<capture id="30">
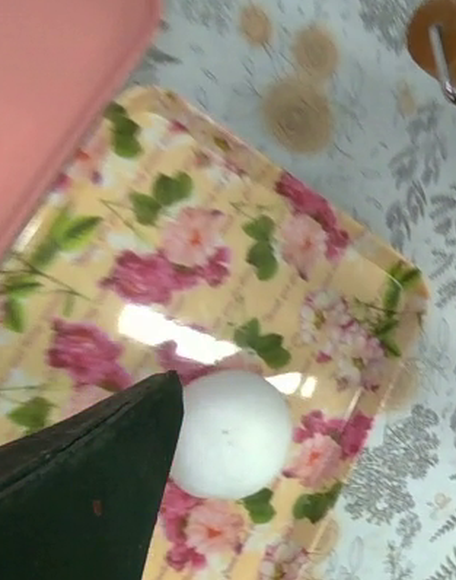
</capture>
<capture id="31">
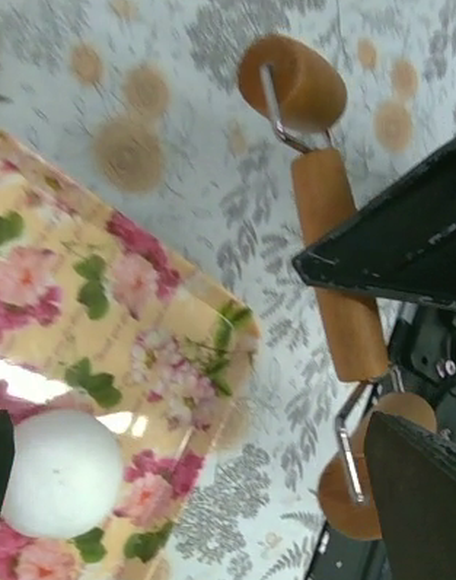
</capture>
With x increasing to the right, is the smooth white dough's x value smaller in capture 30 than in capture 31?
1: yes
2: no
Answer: 2
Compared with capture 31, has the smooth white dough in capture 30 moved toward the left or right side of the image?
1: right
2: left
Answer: 1
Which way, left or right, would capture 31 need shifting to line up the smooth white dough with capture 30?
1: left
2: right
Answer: 2
